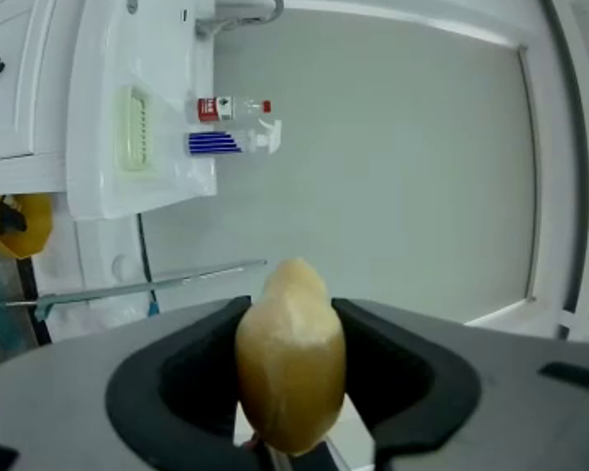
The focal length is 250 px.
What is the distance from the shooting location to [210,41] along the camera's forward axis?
22.77 inches

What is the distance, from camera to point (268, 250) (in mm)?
972

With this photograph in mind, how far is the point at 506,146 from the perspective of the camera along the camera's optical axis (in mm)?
1041

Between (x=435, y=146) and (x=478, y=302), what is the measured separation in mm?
885

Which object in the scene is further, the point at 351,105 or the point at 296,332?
the point at 351,105

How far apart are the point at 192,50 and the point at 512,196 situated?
5.387 feet

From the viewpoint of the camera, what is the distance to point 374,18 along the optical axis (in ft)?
2.597

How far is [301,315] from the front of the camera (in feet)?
0.309

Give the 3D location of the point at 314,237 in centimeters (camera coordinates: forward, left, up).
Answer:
(98.1, -7.7, -0.8)

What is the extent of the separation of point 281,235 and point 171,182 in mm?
555

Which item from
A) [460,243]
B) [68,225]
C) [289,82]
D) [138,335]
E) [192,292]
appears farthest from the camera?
[460,243]

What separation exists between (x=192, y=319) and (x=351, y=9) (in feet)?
4.011

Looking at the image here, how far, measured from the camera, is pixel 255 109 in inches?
22.93

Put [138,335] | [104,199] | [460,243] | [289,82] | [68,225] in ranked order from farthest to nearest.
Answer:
[460,243], [289,82], [68,225], [104,199], [138,335]

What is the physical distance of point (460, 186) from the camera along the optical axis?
40.53 inches

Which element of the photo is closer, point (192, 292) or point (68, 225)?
point (68, 225)

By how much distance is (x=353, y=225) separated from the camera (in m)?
0.991

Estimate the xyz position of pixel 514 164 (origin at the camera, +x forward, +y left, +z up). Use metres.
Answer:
(1.074, -1.230, 0.325)

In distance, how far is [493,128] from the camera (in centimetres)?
100.6

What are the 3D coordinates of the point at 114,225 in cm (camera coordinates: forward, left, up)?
(76.3, 63.2, 0.8)

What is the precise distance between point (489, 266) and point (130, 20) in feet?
5.907

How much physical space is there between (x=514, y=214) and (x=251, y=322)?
162.5 cm

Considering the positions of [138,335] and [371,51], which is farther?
[371,51]
